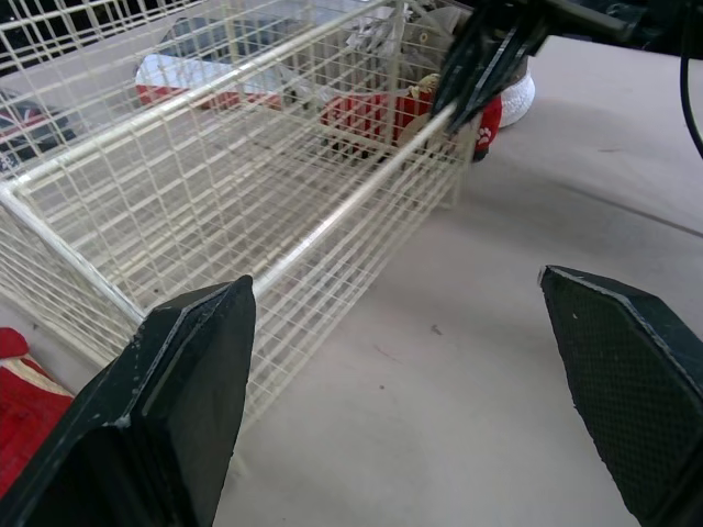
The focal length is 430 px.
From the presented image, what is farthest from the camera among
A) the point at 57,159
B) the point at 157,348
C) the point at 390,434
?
the point at 390,434

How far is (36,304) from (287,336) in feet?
0.42

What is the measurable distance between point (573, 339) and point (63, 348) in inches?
10.26

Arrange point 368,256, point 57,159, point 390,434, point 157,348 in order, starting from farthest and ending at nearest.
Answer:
point 368,256 > point 390,434 > point 57,159 > point 157,348

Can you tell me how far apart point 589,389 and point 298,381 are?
0.17m

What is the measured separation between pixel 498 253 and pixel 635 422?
0.24m

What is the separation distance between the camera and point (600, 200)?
345 millimetres

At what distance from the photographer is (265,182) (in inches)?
13.53

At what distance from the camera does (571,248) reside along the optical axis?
303 mm

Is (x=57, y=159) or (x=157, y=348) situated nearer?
(x=157, y=348)

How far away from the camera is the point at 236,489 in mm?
185

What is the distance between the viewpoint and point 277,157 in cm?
36.5

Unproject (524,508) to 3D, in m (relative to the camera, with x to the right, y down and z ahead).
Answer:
(0.073, 0.107, 0.180)

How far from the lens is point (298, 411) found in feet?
0.70

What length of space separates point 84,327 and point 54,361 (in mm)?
70

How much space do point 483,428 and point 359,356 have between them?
0.239ft

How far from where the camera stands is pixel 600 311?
7.6cm

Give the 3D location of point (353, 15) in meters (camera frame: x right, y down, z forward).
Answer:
(0.001, -0.137, 0.245)

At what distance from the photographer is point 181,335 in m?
0.07

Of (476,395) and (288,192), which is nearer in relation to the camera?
(476,395)

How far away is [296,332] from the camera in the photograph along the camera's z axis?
247 mm

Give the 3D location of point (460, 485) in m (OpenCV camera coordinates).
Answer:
(0.048, 0.102, 0.189)

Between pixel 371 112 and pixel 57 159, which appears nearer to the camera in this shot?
pixel 57 159
